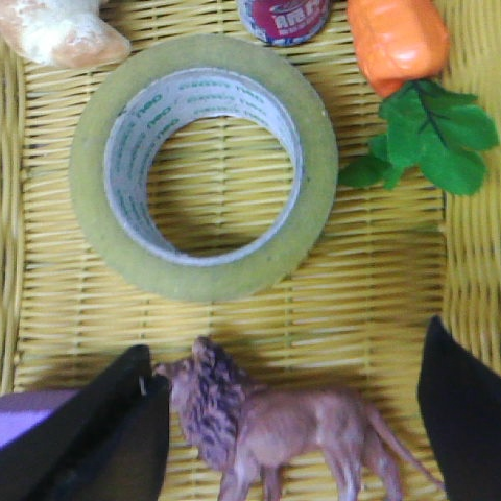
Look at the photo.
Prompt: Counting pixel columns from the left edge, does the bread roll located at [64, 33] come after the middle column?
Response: no

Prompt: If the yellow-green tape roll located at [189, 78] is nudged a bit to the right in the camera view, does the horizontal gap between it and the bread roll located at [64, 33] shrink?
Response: no

